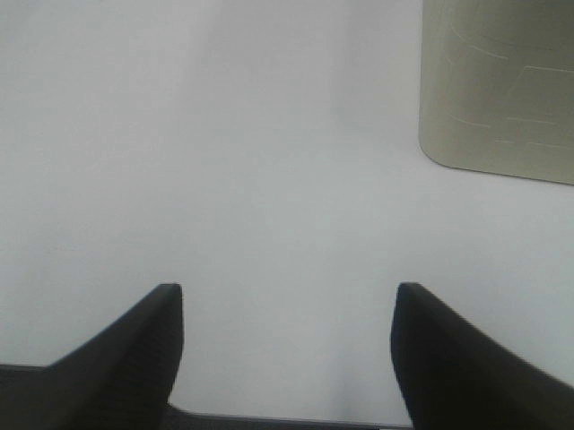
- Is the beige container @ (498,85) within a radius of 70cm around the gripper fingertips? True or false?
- true
